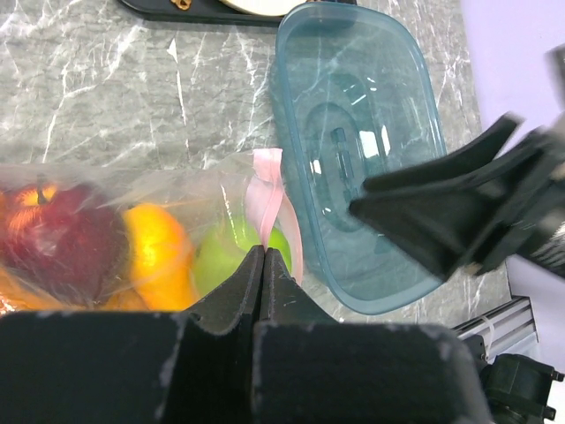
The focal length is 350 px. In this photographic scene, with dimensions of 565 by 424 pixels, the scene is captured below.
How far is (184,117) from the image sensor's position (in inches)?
14.84

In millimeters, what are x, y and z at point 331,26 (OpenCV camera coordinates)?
(61, -227, 415)

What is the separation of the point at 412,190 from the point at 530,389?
1.232 ft

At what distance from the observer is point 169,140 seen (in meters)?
0.367

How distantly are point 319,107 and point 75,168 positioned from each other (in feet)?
1.009

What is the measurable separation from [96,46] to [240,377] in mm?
386

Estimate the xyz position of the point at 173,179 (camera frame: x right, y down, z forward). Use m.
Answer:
(-0.112, -0.036, 0.358)

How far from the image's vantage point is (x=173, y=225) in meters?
0.277

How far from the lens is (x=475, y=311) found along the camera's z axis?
1.998 ft

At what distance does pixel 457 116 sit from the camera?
0.645 m

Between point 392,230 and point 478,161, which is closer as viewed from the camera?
point 392,230

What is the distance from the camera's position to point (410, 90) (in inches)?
22.88

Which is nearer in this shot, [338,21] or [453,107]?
[338,21]

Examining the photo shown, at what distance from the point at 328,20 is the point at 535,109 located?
0.492 metres

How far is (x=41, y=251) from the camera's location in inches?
9.60

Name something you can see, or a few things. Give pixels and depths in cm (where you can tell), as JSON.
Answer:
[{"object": "green apple", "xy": [220, 256]}, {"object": "teal tray", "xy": [352, 132], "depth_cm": 50.1}, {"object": "pink zipper", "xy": [274, 190]}, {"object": "red apple", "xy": [52, 238], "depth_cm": 24.9}, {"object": "bag", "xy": [106, 190], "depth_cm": 31.7}]

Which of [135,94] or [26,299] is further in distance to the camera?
[135,94]

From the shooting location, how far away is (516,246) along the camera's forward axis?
20.6 cm
